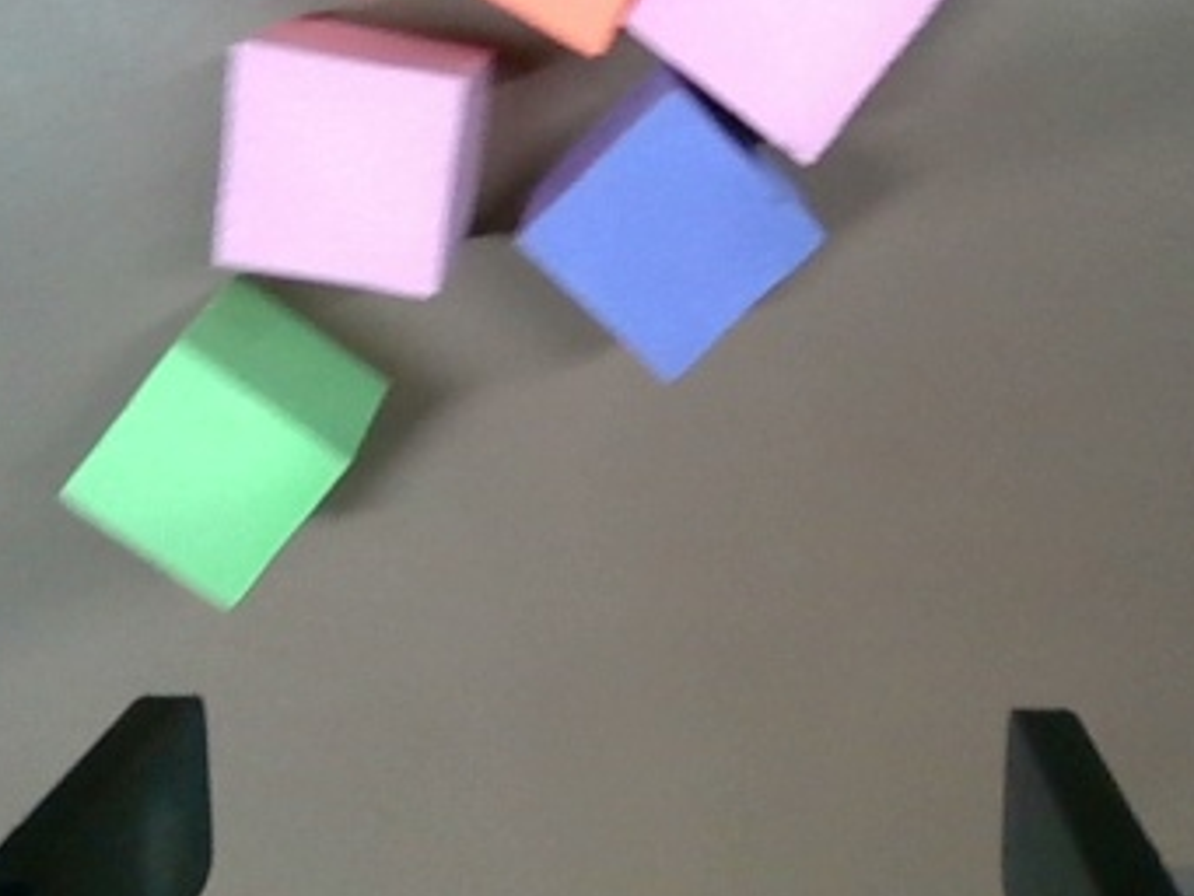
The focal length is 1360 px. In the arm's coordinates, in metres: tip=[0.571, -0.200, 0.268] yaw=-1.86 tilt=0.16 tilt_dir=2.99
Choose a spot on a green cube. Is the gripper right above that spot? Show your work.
Green cube: at (222, 446)
Spot straight below the gripper: (637, 300)
Offset right in the picture ~ -0.118 m
Offset up in the picture ~ -0.039 m
Picture right, in the arm's axes = (cos(yaw), sin(yaw)) = (cos(-1.86), sin(-1.86)) = (-0.285, -0.958)
Picture up, in the arm's axes = (-sin(yaw), cos(yaw)) = (0.958, -0.285)
Move = offset right * picture right + offset up * picture up = -0.118 * (-0.285, -0.958) + (-0.039) * (0.958, -0.285) = (-0.004, 0.124) m
New position = tip + move = (0.571, -0.200) + (-0.004, 0.124) = (0.567, -0.076) m
Length of the move = sqrt((-0.004)**2 + 0.124**2) = 0.124 m
Lined up (within 0.02 m)? 0.124 >= 0.02, so no
